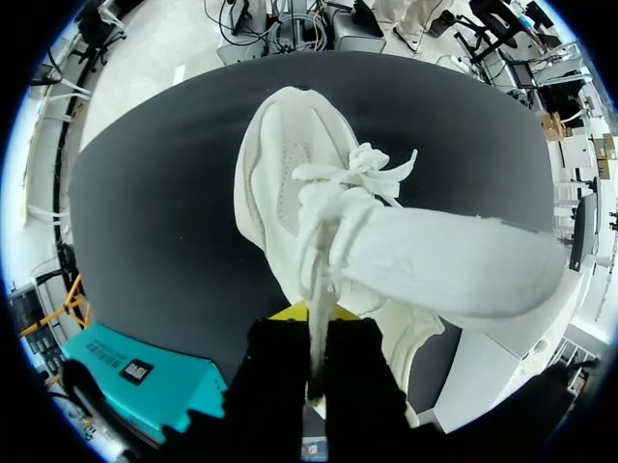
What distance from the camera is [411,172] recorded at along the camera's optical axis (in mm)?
214

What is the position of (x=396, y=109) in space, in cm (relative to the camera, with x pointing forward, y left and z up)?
(20.6, -9.8, 14.2)

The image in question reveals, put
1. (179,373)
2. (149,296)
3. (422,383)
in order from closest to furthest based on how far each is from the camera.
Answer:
(179,373), (149,296), (422,383)

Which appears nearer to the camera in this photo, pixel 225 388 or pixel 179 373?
pixel 179 373

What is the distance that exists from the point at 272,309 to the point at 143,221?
0.215 m

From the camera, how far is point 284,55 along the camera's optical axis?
0.194 m

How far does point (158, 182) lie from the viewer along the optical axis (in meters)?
0.202

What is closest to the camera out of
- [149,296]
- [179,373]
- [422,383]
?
[179,373]

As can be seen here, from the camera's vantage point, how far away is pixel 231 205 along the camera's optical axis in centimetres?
21.0

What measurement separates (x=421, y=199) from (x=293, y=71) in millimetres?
221

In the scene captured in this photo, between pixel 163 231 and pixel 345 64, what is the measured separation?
317mm

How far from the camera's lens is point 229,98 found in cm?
19.7

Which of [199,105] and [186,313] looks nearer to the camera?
[199,105]

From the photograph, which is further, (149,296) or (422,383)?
(422,383)

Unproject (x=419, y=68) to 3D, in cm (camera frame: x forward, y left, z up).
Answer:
(20.0, -15.1, 22.9)

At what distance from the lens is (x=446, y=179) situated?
0.711 ft

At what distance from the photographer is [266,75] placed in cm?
19.6

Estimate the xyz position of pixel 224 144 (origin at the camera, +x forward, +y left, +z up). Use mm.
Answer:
(202, 104, 92)

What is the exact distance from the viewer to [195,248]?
0.697 feet

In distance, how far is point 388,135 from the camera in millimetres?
209

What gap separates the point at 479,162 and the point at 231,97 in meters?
0.350

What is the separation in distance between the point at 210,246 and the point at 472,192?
349mm

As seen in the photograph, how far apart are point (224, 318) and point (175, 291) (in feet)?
0.261
